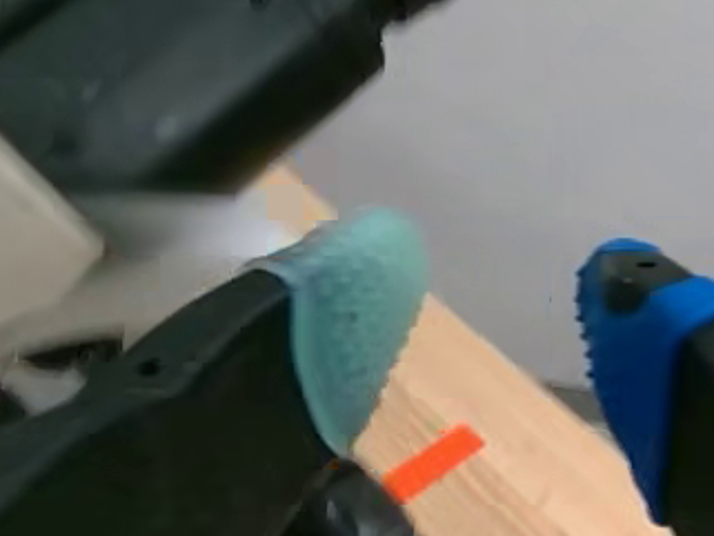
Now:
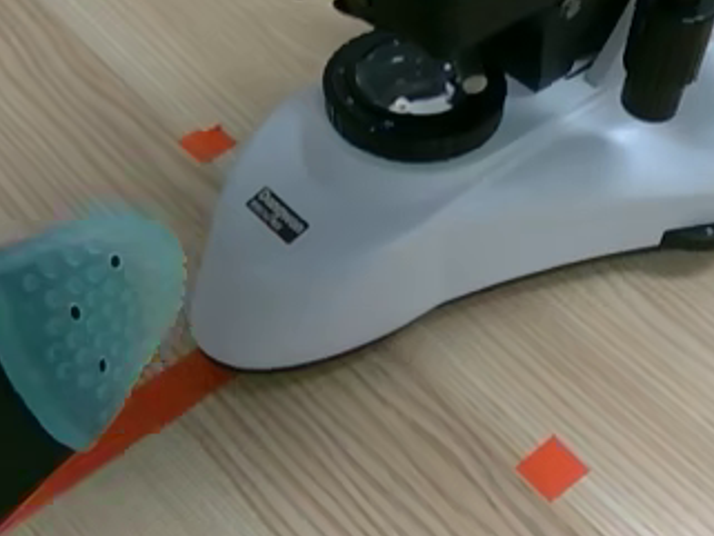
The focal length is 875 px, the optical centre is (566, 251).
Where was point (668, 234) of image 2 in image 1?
out of view
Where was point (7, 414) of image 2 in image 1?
on the gripper
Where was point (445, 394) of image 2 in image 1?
out of view
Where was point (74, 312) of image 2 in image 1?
on the gripper
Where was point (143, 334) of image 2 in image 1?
on the gripper
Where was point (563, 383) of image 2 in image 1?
out of view
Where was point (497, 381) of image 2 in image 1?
out of view
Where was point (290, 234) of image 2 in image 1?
out of view
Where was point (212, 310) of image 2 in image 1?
out of view
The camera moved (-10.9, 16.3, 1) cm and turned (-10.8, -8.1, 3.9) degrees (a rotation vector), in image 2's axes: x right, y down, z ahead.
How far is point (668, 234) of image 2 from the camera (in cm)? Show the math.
Same point in image 1: out of view, so can't triangulate
Depth by eye ≈ 36.7 cm
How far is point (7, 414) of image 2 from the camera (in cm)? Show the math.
Same point in image 1: it moves with the camera, so can't triangulate
Depth by eye ≈ 9.0 cm
